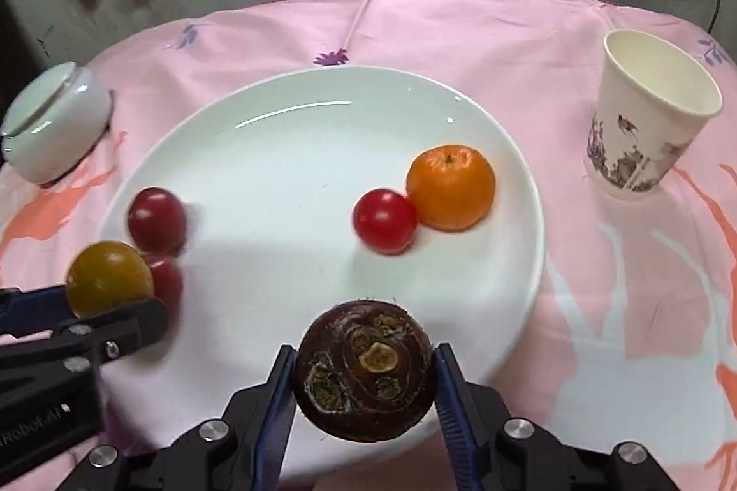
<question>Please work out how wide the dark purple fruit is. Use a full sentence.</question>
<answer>The true width of the dark purple fruit is 39 millimetres.</answer>
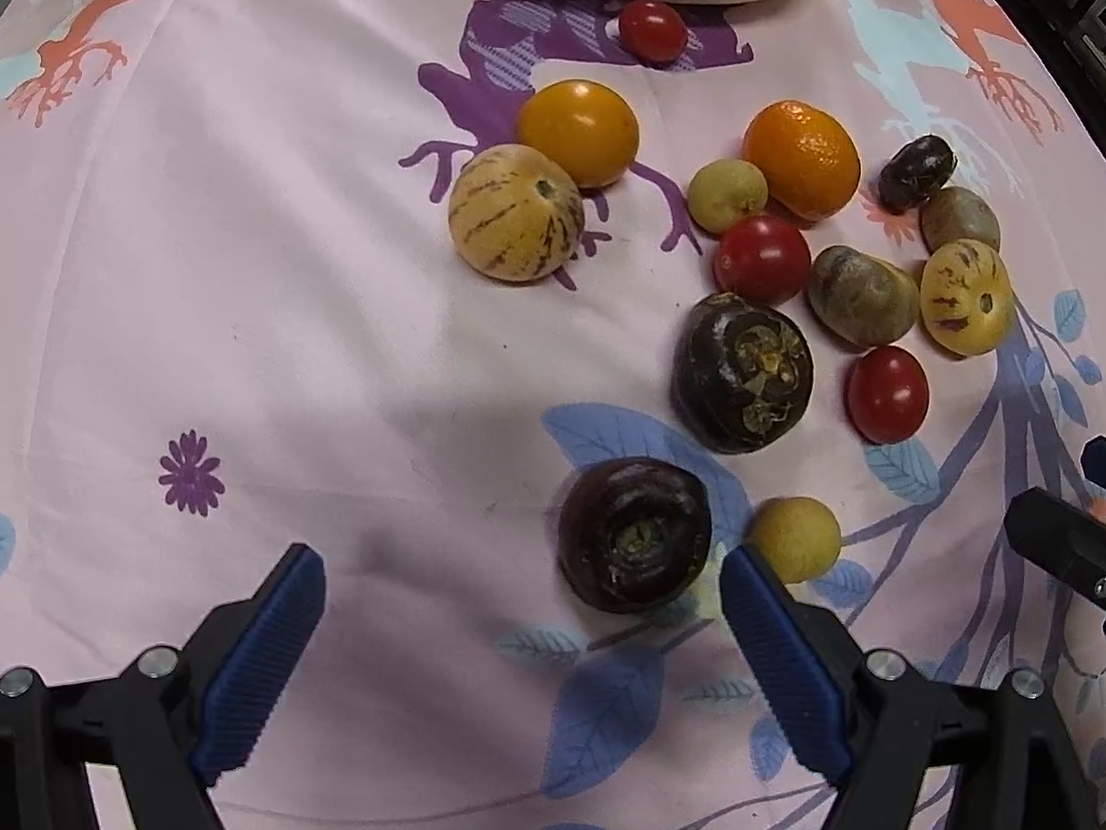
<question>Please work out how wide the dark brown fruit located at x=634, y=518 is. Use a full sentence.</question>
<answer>The true width of the dark brown fruit located at x=634, y=518 is 41 millimetres.</answer>
